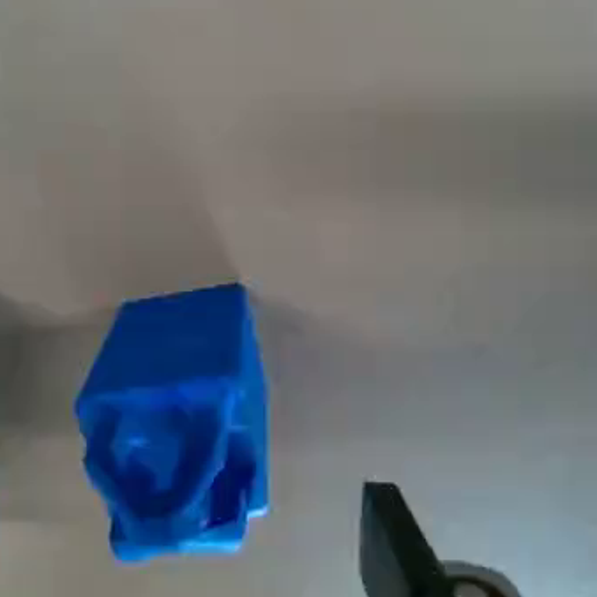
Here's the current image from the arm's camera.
Operator: Current distance from fingertips to the irregular blue toy near [173, 396]? Measure in centimetres. Just the number.
Robot: 3.1
